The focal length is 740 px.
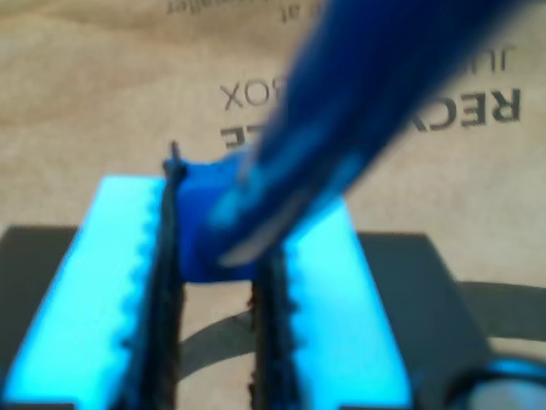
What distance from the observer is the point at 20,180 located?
0.753 ft

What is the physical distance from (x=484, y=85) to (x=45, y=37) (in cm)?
12.8

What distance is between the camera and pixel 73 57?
21.1 centimetres

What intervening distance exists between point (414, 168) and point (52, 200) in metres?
0.11

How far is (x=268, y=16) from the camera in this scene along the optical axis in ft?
0.68

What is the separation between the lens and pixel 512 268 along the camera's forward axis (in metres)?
0.25

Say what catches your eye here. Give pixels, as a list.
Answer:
- blue network cable (376,72)

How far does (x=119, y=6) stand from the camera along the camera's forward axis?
8.04 inches

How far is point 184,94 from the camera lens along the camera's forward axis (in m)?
0.22

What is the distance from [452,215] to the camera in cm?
23.9

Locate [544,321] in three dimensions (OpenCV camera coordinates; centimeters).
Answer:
(9.1, 3.9, 25.6)

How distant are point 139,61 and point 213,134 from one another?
0.03 m

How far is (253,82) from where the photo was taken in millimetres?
214

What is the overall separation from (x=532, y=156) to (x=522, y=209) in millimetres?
18

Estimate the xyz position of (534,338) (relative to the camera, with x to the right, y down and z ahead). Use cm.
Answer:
(8.9, 4.6, 25.9)
